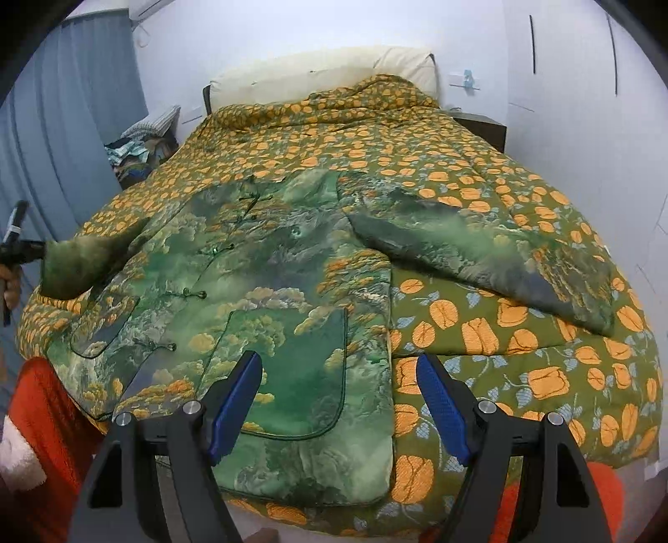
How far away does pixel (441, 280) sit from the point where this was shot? Pixel (441, 280) appears at a camera distance of 32.4cm.
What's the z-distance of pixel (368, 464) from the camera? Pixel (368, 464) lies at roughly 15.4cm from the camera.
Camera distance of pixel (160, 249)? From where the picture was taken, pixel (160, 249) is about 42.0cm away.
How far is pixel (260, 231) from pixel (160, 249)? Pixel (260, 231) and pixel (160, 249) are 22.0cm apart.
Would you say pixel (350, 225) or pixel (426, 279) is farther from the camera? Between pixel (426, 279) and pixel (350, 225), the one that lies farther from the camera is pixel (350, 225).
